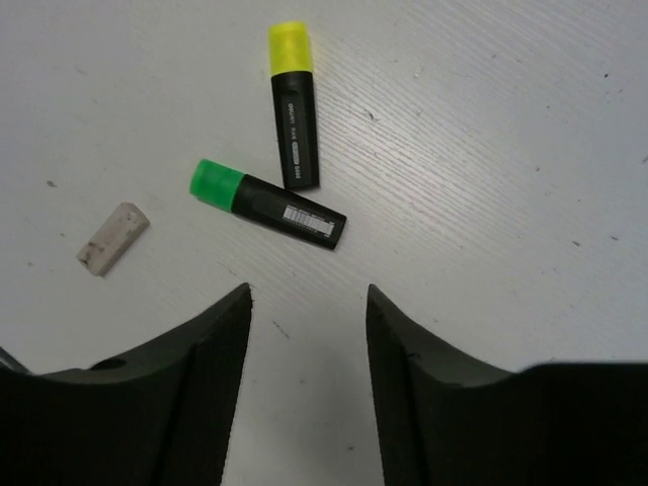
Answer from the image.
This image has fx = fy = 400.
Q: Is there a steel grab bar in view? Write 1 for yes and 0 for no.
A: 0
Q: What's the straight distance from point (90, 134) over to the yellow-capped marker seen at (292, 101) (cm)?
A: 15.5
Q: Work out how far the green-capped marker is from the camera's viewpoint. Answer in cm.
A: 25.6
